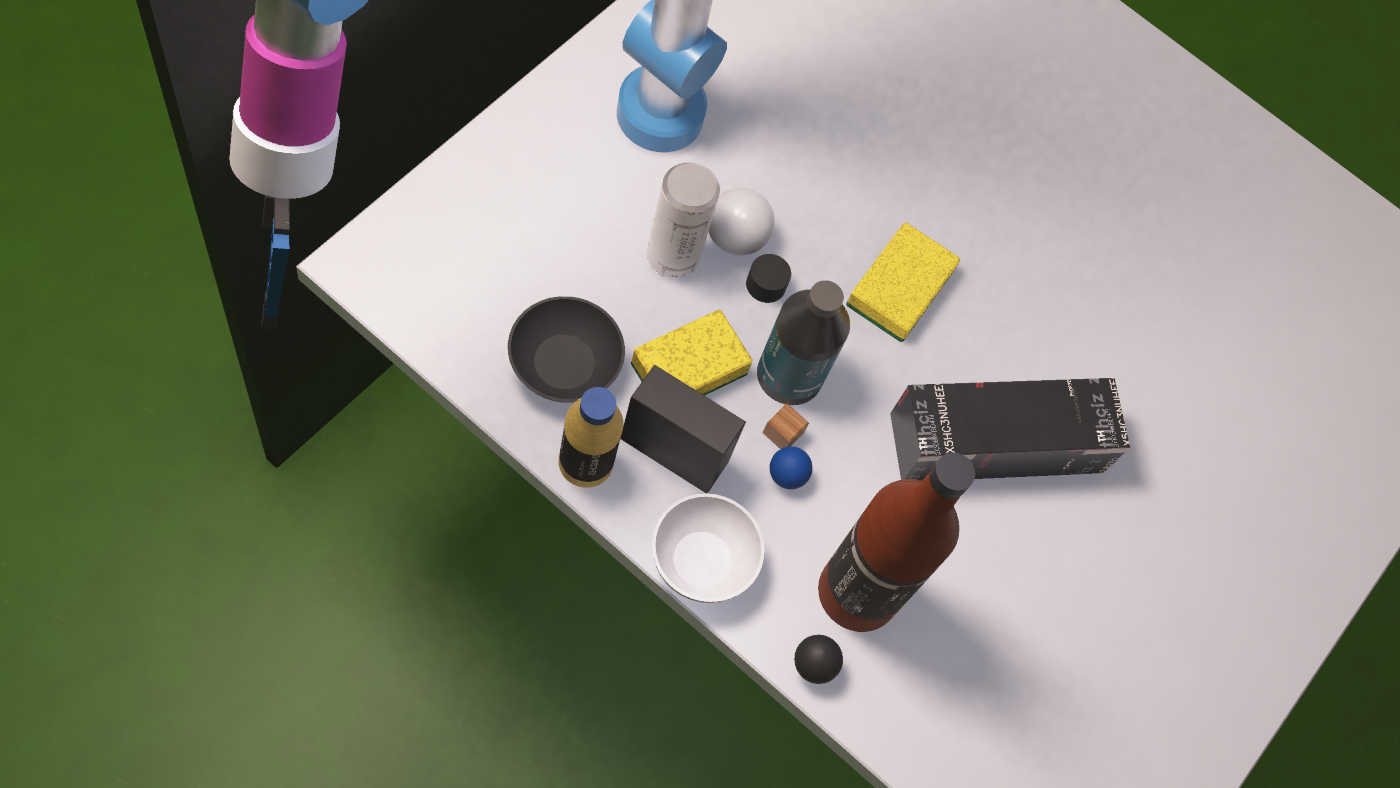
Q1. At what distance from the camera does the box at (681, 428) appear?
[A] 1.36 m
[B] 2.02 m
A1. [A] 1.36 m

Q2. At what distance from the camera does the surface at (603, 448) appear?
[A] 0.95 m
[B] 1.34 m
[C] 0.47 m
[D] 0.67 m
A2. [B] 1.34 m

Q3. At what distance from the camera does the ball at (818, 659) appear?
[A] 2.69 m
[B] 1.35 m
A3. [B] 1.35 m

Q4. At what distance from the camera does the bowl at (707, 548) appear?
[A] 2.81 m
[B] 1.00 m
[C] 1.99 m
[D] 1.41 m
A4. [D] 1.41 m

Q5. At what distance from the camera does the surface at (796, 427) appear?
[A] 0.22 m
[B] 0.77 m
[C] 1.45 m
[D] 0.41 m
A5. [C] 1.45 m

